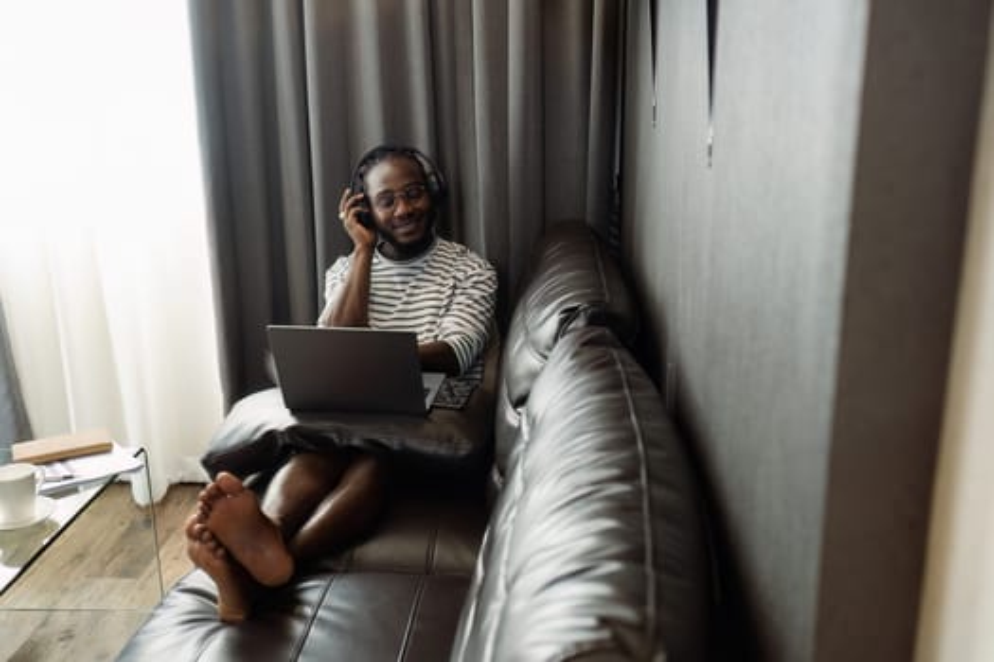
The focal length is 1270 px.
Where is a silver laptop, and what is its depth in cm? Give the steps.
Location: (351, 369)
Edge pixels: (273, 358), (440, 384)
Size in the image = √((440 - 273)² + (384 - 358)²) = 169 px
Physical size ≈ 33.6 cm
Depth = focal length × physical size / size in the image = 1270 × 33.6 / 169 = 252.5 cm
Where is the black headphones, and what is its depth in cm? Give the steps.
Location: (404, 154)
Edge pixels: (358, 163), (443, 178)
Size in the image = √((443 - 358)² + (178 - 163)²) = 86 px
Physical size ≈ 20.7 cm
Depth = focal length × physical size / size in the image = 1270 × 20.7 / 86 = 305.7 cm
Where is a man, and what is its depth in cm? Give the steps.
Location: (353, 297)
Edge pixels: (235, 619), (443, 180)
Size in the image = √((443 - 235)² + (619 - 180)²) = 486 px
Physical size ≈ 109.1 cm
Depth = focal length × physical size / size in the image = 1270 × 109.1 / 486 = 285.1 cm
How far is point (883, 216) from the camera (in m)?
1.374
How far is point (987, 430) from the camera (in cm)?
134.6
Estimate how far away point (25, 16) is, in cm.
316.6
